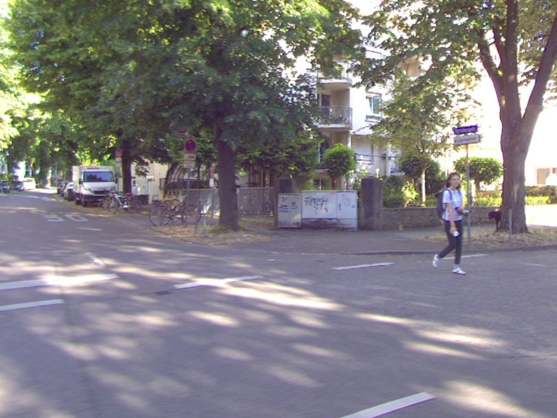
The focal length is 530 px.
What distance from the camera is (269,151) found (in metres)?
25.4

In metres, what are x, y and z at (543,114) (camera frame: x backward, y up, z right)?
(-45.42, 8.06, 23.69)

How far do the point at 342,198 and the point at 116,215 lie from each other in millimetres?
11280

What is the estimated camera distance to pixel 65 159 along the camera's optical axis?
58.4 meters

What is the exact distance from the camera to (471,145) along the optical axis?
40317 millimetres

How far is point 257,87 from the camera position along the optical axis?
12826 mm

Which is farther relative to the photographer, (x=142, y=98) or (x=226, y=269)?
(x=142, y=98)

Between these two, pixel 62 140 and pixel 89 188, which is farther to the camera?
pixel 62 140

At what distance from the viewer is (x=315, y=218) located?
16447mm

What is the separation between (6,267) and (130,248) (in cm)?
259

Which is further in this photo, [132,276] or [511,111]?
[511,111]

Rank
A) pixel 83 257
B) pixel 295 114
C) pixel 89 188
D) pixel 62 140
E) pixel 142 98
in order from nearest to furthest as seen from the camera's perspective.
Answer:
pixel 83 257 < pixel 142 98 < pixel 295 114 < pixel 89 188 < pixel 62 140

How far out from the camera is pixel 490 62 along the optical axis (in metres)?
16.8

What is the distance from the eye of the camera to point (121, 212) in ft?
81.7

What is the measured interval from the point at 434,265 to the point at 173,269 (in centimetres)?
455

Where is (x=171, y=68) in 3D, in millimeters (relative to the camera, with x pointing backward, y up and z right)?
(-13113, 3348, -2630)

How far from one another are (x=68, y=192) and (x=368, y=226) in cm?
3307

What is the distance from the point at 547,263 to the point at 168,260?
696 cm

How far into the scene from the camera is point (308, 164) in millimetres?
26449

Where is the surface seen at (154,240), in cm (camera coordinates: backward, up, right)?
(-1362, -74, -309)

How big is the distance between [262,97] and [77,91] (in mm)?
14317

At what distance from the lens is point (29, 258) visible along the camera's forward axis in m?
10.6

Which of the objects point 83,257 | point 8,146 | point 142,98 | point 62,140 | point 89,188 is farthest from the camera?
point 8,146
